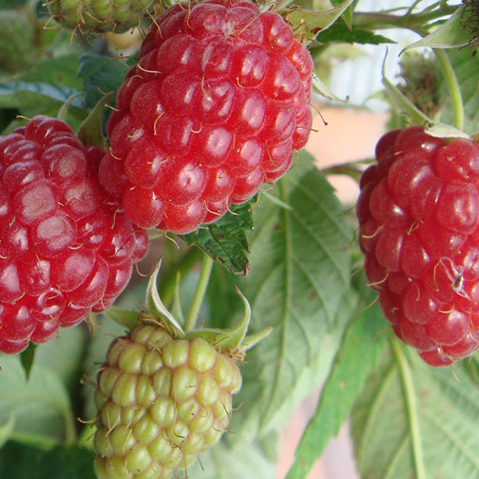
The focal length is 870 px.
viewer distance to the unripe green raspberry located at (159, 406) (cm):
9
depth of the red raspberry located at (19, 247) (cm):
9
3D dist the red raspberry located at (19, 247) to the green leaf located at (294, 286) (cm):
5
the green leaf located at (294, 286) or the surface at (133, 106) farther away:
green leaf located at (294, 286)
